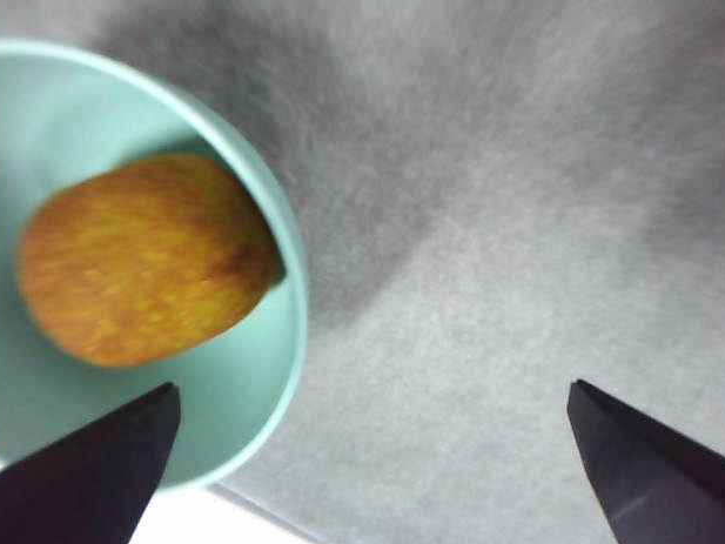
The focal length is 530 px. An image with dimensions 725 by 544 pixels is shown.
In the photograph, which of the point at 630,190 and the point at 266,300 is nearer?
the point at 630,190

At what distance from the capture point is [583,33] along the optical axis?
0.146 metres

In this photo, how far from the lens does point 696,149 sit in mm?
152

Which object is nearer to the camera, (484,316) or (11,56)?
(11,56)

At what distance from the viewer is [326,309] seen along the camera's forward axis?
0.185m

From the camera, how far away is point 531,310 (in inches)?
6.89

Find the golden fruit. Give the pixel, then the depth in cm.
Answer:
(148, 262), 13.8 cm

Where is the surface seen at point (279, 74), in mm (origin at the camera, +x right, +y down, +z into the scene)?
(-25, -59, 160)

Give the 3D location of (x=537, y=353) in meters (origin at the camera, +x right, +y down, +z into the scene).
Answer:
(0.060, 0.028, 0.180)

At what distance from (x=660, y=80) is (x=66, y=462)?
0.167 metres

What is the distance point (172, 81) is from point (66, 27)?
0.116ft

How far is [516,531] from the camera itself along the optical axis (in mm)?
208

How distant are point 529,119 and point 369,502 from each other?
156 mm

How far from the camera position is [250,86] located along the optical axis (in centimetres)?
16.2

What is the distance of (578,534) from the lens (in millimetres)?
205

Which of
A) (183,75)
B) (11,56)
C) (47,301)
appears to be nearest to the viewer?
(11,56)

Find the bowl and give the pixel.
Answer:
(242, 389)

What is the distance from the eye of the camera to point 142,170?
0.466 ft

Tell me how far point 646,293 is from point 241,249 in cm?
12.6
